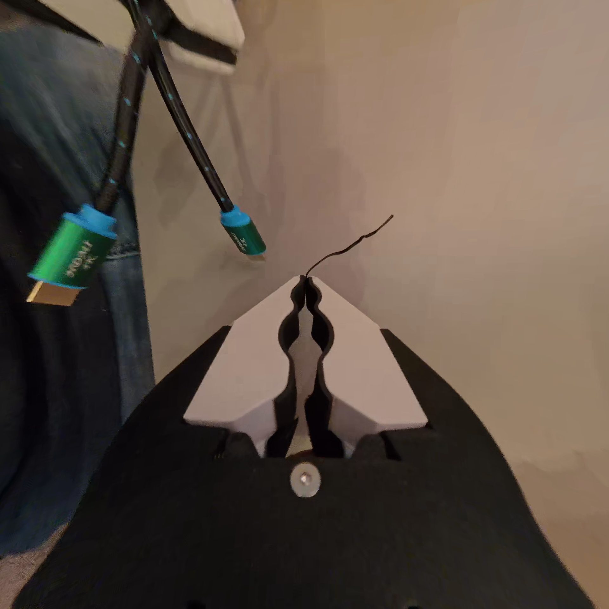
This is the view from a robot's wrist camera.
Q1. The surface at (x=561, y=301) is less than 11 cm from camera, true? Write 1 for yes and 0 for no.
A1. 0

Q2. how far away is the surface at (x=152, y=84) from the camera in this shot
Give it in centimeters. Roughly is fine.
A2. 20 cm

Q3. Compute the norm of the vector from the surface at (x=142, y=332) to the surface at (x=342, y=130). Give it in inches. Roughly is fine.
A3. 9 in

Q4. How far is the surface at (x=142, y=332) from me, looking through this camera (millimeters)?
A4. 221 mm

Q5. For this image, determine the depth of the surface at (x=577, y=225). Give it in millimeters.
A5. 170 mm

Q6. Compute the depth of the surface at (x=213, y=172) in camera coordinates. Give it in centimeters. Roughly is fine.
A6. 12 cm

